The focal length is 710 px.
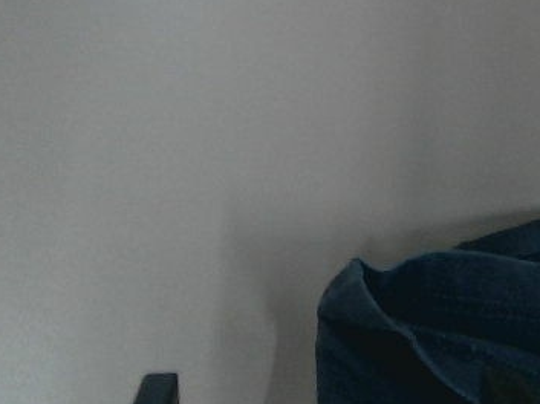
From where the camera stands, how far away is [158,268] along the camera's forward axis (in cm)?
24.6

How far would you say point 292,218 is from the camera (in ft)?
0.845

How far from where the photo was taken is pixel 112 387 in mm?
233

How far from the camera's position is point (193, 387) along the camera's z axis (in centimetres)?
23.7

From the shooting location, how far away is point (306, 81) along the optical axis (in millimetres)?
270

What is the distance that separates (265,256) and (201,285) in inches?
0.97

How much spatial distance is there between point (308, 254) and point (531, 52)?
0.420ft

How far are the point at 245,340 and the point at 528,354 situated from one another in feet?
0.340

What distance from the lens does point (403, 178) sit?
268 millimetres

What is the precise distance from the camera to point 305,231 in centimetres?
25.7

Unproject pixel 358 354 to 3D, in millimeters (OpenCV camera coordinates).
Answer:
(30, 51, 244)

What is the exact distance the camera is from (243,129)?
10.33 inches

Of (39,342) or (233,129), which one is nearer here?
(39,342)

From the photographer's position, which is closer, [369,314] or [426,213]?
[369,314]

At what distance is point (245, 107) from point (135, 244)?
0.064 meters

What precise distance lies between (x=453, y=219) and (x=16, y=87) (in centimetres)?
16.7

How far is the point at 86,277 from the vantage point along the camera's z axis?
24.1cm

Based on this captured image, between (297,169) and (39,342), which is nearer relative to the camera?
(39,342)

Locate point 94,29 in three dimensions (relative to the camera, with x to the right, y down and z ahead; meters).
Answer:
(-0.066, -0.064, 0.261)

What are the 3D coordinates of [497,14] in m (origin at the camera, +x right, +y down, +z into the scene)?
(0.095, -0.078, 0.290)
